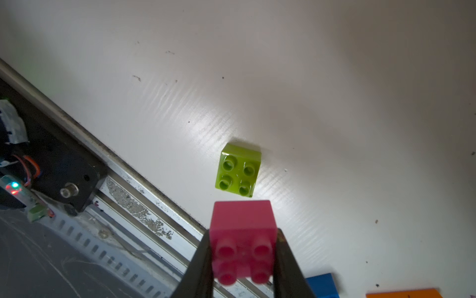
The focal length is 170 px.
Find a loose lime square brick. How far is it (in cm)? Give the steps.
Position in the image: (239, 170)
Edges: (218, 165), (257, 175)
Size in the image = sqrt((257 - 218)^2 + (175 - 165)^2) = 40 px
Real size ≈ 3.2 cm
Depth = focal length * real size / size in the image = 170 * 3.2 / 40 = 13.6 cm
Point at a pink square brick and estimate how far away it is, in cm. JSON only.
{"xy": [242, 232], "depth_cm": 7.6}
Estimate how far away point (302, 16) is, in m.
0.12
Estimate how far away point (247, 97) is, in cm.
13.7
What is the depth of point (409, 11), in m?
0.11
